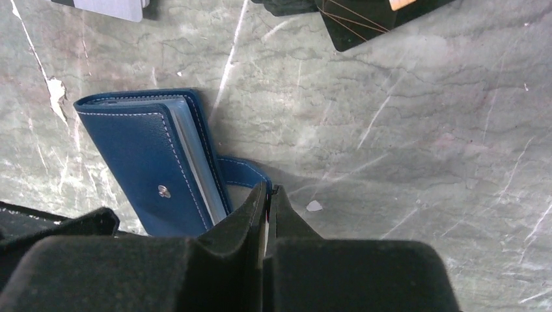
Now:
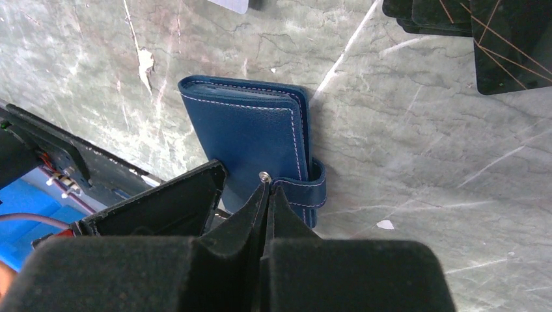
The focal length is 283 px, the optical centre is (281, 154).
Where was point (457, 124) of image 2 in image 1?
[337, 88]
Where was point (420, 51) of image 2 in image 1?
[291, 30]
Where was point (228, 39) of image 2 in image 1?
[134, 52]
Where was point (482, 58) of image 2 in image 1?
[329, 21]
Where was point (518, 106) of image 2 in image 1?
[373, 62]
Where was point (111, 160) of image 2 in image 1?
[32, 217]
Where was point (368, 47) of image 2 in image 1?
[252, 36]
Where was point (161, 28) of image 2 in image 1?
[68, 53]
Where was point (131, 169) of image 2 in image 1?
[57, 222]
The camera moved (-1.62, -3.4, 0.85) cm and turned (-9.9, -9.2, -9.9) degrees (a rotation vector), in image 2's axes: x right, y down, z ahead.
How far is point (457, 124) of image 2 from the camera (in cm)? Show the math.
Same point in image 1: (337, 88)
Lens distortion: small
Without the rotation = (337, 88) rotated by (9.9, 9.2, 9.9) degrees = (407, 45)
Disparity in y = 45 - 124 = -79 px
Pixels from centre = 45 - 154 = -109 px
Depth = (focal length * move down - pixels from centre * move ahead) / disparity = (283 * (-3.4) - (-109) * 0.85) / (-79) = (-962.2 - (-92.65)) / (-79) = -869.55 / (-79) = 11.0 cm
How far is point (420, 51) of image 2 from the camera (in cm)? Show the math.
Same point in image 1: (291, 30)
Lens distortion: small
Without the rotation = (291, 30) rotated by (9.9, 9.2, 9.9) degrees = (369, -30)
Disparity in y = -30 - 51 = -81 px
Pixels from centre = -30 - 154 = -184 px
Depth = (focal length * move down - pixels from centre * move ahead) / disparity = (283 * (-3.4) - (-184) * 0.85) / (-81) = (-962.2 - (-156.4)) / (-81) = -805.8 / (-81) = 9.9 cm
